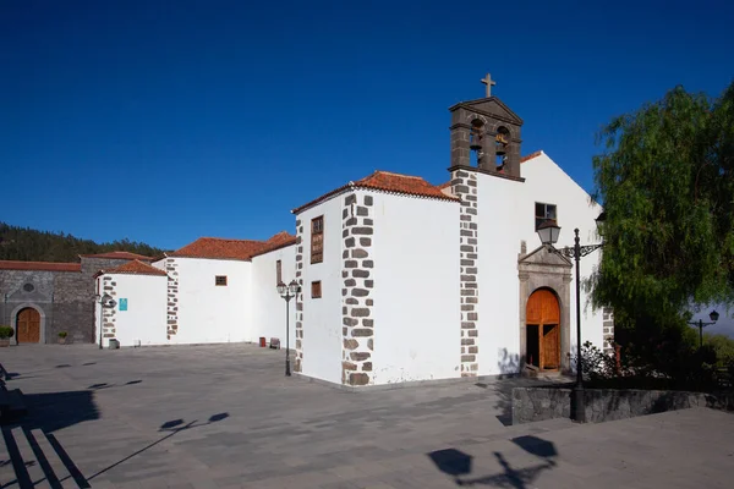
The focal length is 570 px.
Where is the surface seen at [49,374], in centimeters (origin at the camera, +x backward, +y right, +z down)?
(-1539, -858, 352)

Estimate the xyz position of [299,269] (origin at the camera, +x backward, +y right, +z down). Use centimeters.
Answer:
(-1452, -173, 64)

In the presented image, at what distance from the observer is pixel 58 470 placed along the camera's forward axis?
596 cm

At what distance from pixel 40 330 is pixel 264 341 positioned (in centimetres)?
1301

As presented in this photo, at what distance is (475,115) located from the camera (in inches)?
555

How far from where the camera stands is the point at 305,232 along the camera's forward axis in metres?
14.4

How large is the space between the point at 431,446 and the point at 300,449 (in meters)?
1.63

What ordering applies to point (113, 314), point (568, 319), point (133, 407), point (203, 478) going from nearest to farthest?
1. point (203, 478)
2. point (133, 407)
3. point (568, 319)
4. point (113, 314)

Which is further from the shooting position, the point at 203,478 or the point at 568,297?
the point at 568,297

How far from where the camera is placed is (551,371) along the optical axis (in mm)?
14828

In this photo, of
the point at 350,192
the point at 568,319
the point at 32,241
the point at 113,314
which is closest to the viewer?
the point at 350,192

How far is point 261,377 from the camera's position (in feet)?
47.3

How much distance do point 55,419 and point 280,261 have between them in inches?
552

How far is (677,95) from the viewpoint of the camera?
10.2 metres

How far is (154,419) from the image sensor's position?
356 inches

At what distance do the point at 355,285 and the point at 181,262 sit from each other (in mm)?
15101

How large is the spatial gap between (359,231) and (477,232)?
11.0ft

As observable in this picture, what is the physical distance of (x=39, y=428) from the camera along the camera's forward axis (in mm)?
8320

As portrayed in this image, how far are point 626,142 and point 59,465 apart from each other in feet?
33.8

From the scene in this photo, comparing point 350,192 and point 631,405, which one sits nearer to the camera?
point 631,405

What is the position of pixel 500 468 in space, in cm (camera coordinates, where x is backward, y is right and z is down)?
(-531, 125, 209)

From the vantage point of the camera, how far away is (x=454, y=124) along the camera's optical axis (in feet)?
45.6
